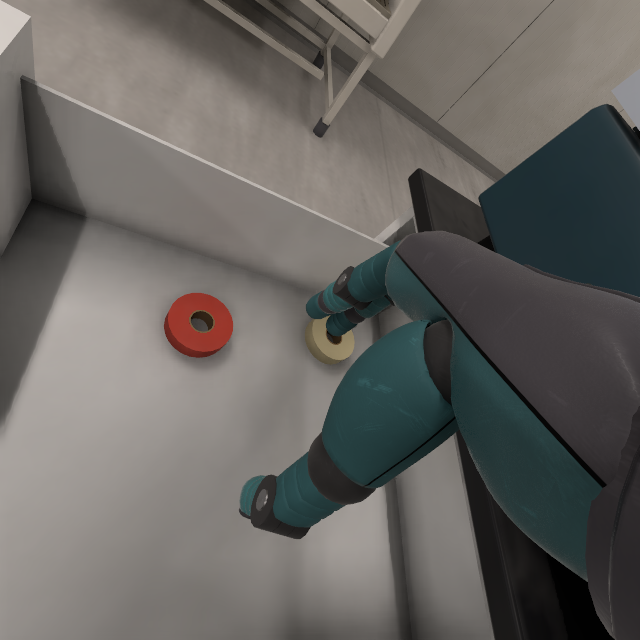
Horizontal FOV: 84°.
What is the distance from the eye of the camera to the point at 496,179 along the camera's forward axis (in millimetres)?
3239

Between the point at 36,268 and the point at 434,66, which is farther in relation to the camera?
the point at 434,66

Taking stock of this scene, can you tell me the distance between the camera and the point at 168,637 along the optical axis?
0.270 meters

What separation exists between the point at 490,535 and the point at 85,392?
0.333m

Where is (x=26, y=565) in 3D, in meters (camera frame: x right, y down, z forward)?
(-0.204, 0.171, 0.245)

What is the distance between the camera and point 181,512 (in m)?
0.307

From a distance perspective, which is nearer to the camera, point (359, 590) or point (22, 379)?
point (22, 379)

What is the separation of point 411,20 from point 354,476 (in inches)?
113.12

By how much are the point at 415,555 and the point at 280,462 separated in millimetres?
189

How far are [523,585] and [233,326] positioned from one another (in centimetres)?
33.7

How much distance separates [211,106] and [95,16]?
506 mm

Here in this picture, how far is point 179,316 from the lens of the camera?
1.179 feet

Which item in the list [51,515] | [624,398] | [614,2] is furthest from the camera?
[614,2]

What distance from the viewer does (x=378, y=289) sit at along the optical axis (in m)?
0.147

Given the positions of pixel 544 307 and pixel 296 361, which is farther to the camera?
pixel 296 361

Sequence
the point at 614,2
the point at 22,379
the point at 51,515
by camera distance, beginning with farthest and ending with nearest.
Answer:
the point at 614,2
the point at 22,379
the point at 51,515

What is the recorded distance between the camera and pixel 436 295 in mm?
90

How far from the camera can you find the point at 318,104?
2054mm

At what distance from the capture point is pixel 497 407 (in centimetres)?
6.0

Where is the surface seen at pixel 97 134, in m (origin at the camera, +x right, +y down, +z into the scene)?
(-0.182, -0.152, 0.289)

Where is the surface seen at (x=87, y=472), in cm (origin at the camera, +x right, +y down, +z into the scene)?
(-18.7, 12.3, 28.4)

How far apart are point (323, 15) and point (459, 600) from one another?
189.3cm

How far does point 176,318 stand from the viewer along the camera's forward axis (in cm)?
35.7
